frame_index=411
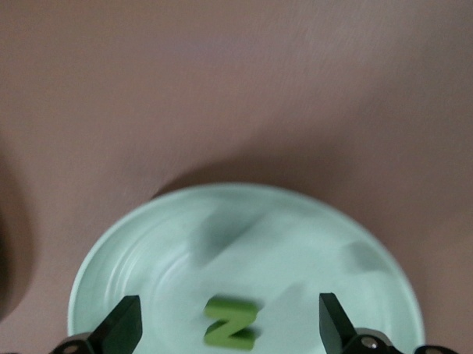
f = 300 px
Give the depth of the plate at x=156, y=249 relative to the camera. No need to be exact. 23 centimetres.
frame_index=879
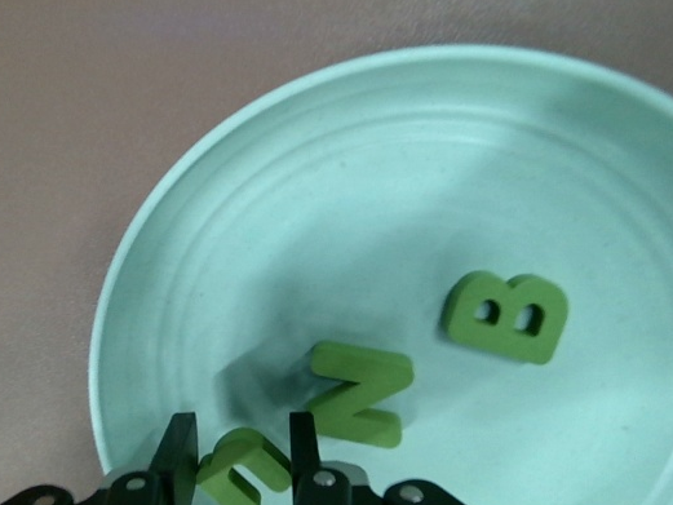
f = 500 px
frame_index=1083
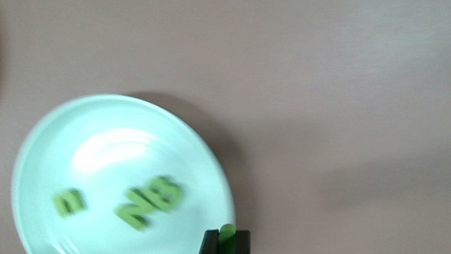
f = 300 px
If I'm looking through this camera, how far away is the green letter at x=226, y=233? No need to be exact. 15 centimetres.
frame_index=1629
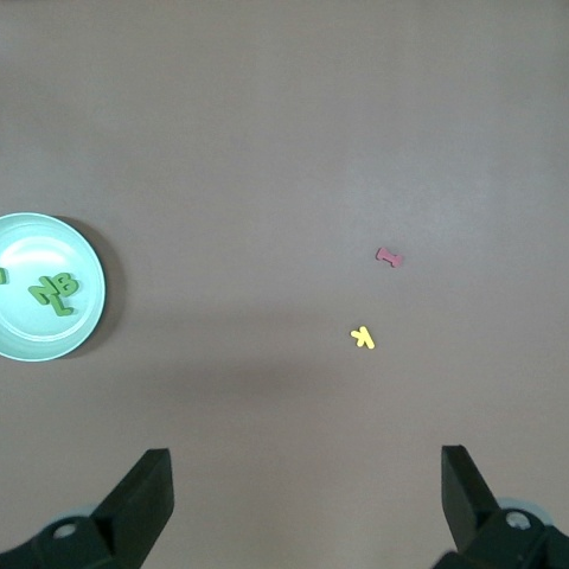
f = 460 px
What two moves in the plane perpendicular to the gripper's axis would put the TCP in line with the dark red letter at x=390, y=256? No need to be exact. Right by 8 centimetres and up by 5 centimetres.
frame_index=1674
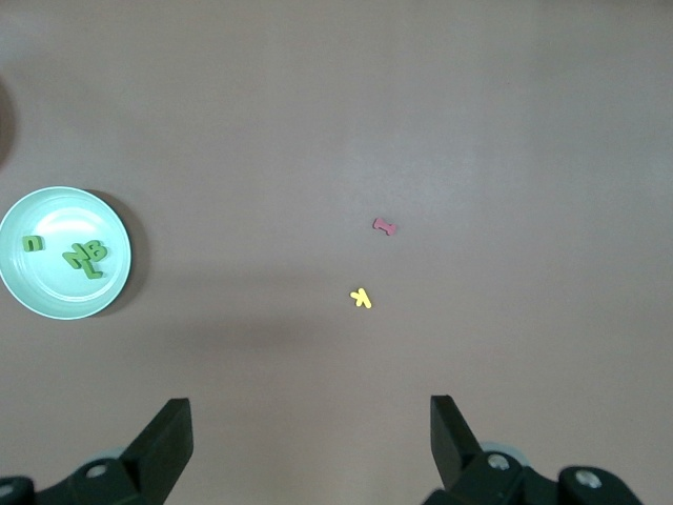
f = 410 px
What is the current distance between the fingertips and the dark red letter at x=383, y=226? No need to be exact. 44 centimetres.
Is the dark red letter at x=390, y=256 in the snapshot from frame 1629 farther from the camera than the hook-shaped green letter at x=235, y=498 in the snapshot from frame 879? Yes.
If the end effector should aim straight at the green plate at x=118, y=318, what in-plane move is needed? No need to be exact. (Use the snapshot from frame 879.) Left by 4 centimetres and up by 4 centimetres.
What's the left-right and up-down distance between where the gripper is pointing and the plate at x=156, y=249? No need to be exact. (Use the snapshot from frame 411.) Left by 6 centimetres and up by 1 centimetre.
